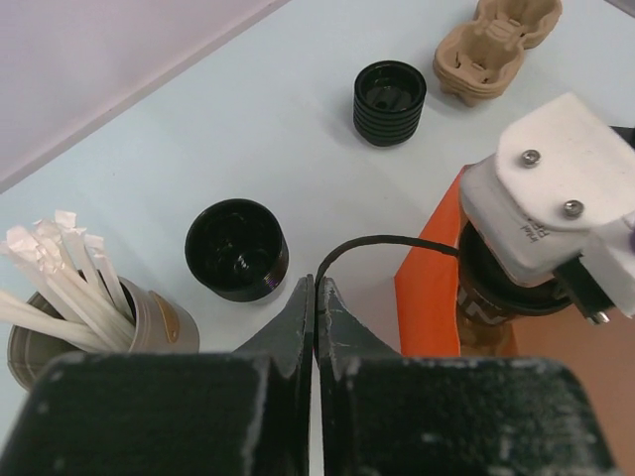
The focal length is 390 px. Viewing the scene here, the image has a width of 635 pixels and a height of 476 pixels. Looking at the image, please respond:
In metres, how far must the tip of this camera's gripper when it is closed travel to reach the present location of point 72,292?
0.255

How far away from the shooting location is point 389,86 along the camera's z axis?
506 mm

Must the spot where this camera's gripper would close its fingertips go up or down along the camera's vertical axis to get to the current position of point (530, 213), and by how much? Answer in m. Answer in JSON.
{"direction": "up", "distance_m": 0.026}

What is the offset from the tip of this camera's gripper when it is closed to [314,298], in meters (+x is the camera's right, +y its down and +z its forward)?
(0.000, 0.000, -0.030)

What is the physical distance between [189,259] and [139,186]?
245 millimetres

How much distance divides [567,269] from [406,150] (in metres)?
0.450

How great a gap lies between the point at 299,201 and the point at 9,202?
0.401 metres

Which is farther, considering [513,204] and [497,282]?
[497,282]

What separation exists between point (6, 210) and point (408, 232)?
54.4 centimetres

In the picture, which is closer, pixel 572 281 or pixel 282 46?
pixel 572 281

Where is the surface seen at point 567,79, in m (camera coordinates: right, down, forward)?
(0.369, -0.242, 0.575)

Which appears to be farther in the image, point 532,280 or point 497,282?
point 497,282

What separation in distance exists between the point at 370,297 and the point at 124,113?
17.78 inches

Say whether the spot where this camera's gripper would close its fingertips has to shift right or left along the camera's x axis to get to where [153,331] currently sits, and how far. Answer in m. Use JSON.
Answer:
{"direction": "left", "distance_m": 0.147}

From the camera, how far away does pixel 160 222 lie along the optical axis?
511mm

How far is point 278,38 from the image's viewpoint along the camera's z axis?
618mm

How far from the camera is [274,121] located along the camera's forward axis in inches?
22.12

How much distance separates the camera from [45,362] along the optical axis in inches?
13.28

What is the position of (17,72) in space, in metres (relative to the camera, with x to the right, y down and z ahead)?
(-0.372, -0.206, 0.471)

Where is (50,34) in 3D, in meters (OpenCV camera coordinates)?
(-0.328, -0.250, 0.465)

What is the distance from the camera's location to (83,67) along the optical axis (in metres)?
0.519

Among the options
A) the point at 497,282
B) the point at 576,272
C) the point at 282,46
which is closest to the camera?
the point at 576,272

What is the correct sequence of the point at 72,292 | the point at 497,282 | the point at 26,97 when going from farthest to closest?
the point at 26,97, the point at 72,292, the point at 497,282

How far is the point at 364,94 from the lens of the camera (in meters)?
0.497

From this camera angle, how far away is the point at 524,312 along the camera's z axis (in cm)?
26.5

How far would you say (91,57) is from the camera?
517 mm

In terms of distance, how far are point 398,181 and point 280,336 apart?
460 mm
